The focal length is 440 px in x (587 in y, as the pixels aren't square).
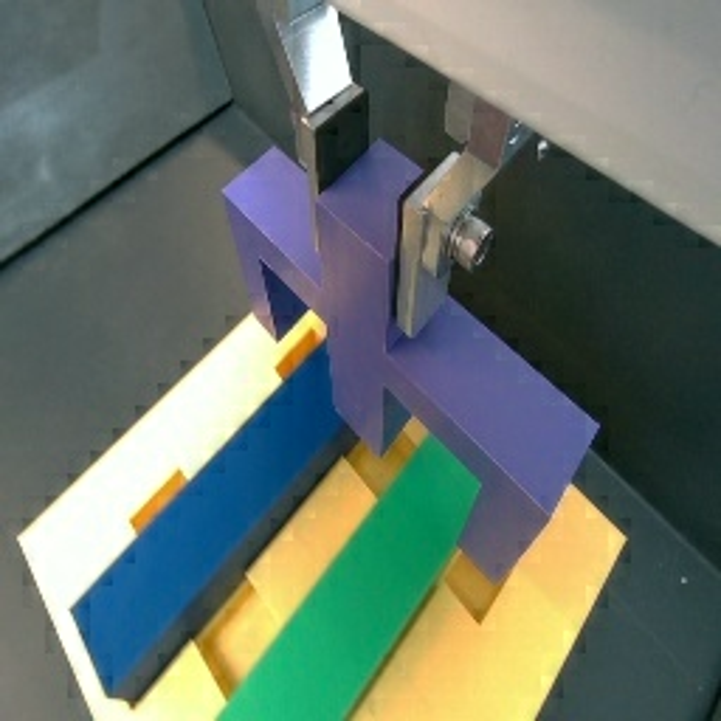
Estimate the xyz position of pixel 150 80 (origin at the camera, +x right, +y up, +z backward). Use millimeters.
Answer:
(-200, 208, -431)

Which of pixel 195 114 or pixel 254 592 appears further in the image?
pixel 195 114

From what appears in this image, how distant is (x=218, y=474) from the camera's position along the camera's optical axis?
218 mm

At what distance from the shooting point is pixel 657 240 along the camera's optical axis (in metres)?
0.224

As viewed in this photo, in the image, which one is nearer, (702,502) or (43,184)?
(702,502)

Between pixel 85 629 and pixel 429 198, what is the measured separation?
196 mm

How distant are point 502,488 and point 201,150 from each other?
0.410 m

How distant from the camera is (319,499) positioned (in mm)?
237

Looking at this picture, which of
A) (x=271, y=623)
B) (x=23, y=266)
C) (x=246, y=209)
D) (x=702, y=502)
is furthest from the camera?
(x=23, y=266)

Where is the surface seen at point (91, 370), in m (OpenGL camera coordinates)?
(-0.202, -0.006, -0.339)

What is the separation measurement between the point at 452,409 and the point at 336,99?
0.268 ft

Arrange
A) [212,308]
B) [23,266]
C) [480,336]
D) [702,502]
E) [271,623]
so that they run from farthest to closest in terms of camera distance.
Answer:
1. [23,266]
2. [212,308]
3. [702,502]
4. [271,623]
5. [480,336]

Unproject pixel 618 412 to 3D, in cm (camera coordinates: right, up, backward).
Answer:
(17.1, -2.5, -28.1)

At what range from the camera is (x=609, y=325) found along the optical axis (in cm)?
26.5

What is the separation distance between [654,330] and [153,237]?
387mm

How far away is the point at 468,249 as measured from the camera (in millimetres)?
113

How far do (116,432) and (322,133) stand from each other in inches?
10.30

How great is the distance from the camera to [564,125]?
2.61 inches

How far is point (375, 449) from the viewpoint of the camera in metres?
0.212

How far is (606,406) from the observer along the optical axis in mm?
285

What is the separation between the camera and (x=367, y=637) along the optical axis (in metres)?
0.187

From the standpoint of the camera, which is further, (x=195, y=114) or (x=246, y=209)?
(x=195, y=114)

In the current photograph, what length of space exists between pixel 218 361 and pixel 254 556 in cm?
9.7
